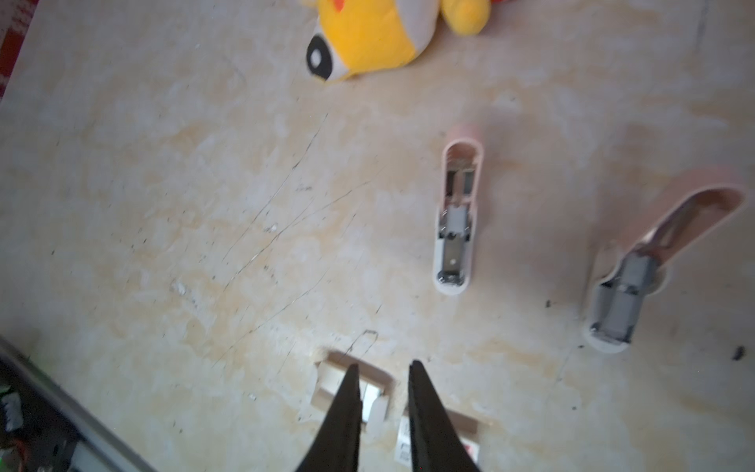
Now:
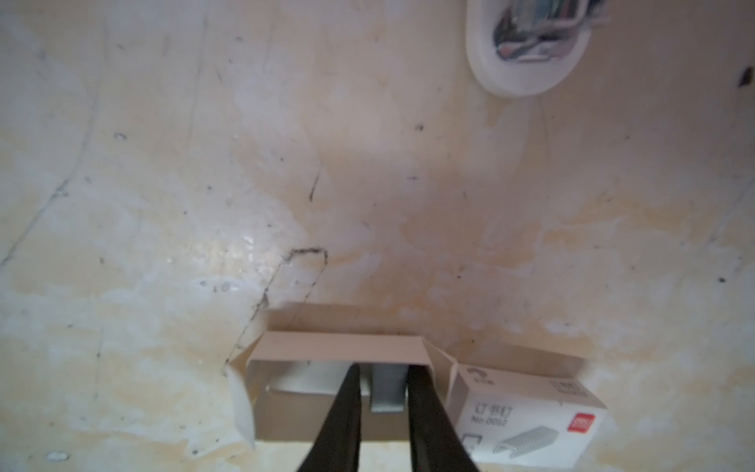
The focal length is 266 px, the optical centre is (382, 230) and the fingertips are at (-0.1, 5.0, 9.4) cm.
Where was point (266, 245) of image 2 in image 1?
[358, 326]
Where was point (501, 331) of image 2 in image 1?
[449, 398]
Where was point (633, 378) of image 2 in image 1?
[533, 465]
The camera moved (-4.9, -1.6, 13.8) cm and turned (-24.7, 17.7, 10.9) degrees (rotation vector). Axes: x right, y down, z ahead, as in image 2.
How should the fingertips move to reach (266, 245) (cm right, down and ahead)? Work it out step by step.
Same point in image 1: (358, 326)
Lens distortion: small, but non-square pixels can throw off triangulation
Estimated depth ≈ 7.9 cm
Right of the camera = (x − centre x) × depth / focal length = (266 − 382) × 7.9 / 266 = -3.4 cm
Down from the camera = (y − centre y) × depth / focal length = (245 − 230) × 7.9 / 266 = 0.4 cm
Offset = (right, down, depth) − fingertips = (-3.4, 0.4, 7.9) − (-0.1, 5.0, 9.4) = (-3.3, -4.6, -1.5) cm
Between the fingers? no
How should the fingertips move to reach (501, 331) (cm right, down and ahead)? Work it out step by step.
Same point in image 1: (449, 398)
Lens distortion: small
With the camera's turn undone = (449, 398) rotated by (24.7, -17.7, -10.9) degrees = (377, 257)
Parallax in x = 377 − 501 = -124 px
Pixels from centre = 377 − 382 = -5 px
Depth = (focal length × move right − pixels from centre × move ahead) / parallax = (266 × (-4.9) − (-5) × 13.8) / (-124) = (-1303.4 − (-69)) / (-124) = -1234.4 / (-124) = 10.0 cm
Right of the camera ≈ 4.5 cm
Down from the camera ≈ 3.5 cm
Offset = (right, down, depth) − fingertips = (4.5, 3.5, 10.0) − (-0.1, 5.0, 9.4) = (4.6, -1.5, 0.6) cm
Between the fingers? maybe
